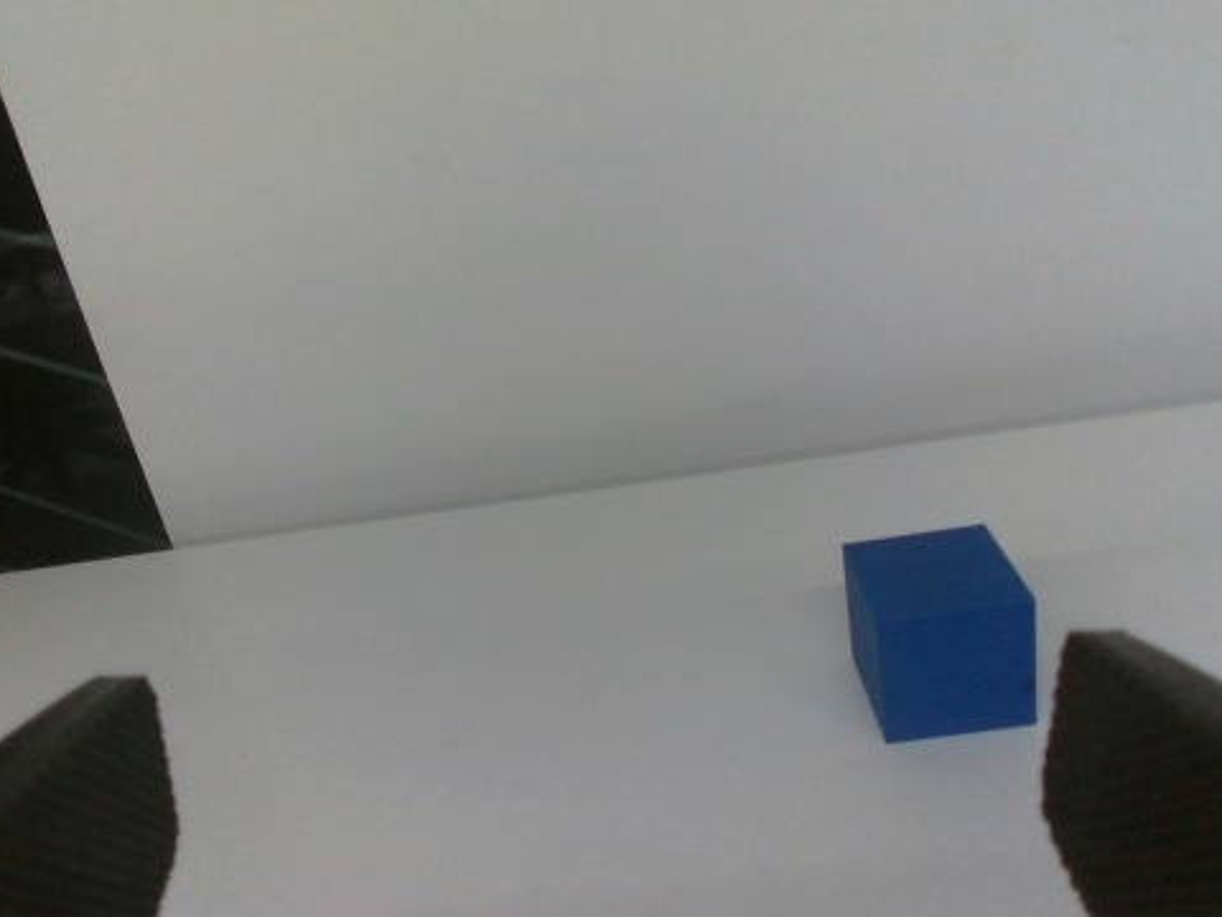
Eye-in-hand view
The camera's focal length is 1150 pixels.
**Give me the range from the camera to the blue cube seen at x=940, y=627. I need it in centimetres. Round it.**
~37 centimetres

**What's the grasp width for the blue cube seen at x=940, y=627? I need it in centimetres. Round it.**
~6 centimetres

